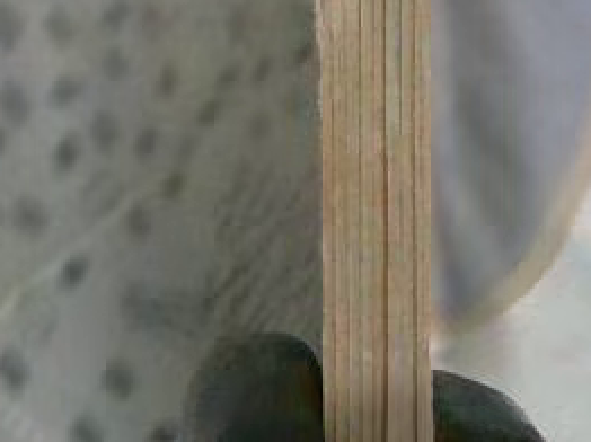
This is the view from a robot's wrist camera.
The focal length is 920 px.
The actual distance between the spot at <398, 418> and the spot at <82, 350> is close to 13 cm.
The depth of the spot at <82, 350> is 19 cm.
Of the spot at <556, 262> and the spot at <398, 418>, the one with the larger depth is the spot at <556, 262>.
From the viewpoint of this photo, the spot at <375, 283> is 8 cm away.
